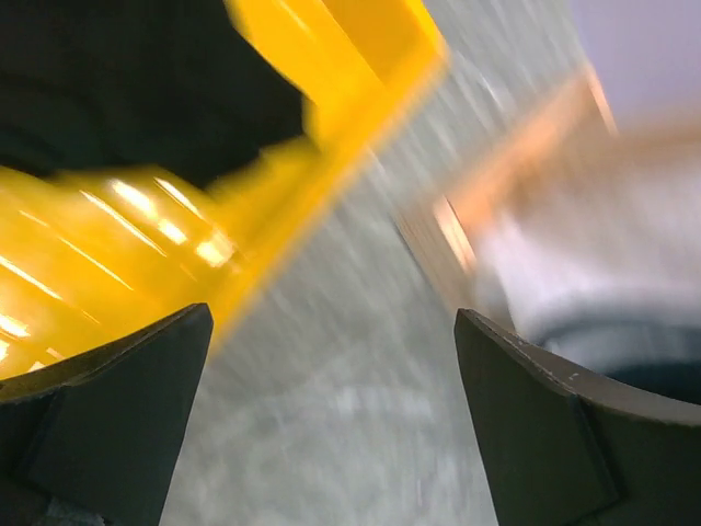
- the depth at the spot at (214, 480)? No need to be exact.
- 28 centimeters
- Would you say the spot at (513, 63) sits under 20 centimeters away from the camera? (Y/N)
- N
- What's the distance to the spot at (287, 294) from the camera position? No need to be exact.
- 30 centimeters
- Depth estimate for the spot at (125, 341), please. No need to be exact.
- 11 centimeters
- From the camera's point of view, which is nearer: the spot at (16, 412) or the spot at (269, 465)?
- the spot at (16, 412)
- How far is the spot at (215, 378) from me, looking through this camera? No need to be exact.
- 28 centimeters
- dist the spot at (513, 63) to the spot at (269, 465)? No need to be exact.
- 40 centimeters
